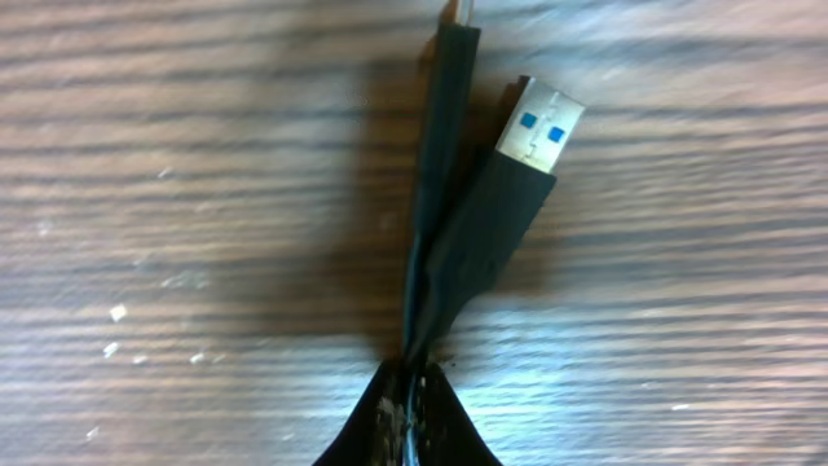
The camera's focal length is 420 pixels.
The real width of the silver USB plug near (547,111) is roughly 0.011 meters.
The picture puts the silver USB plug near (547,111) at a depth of 0.074 meters.
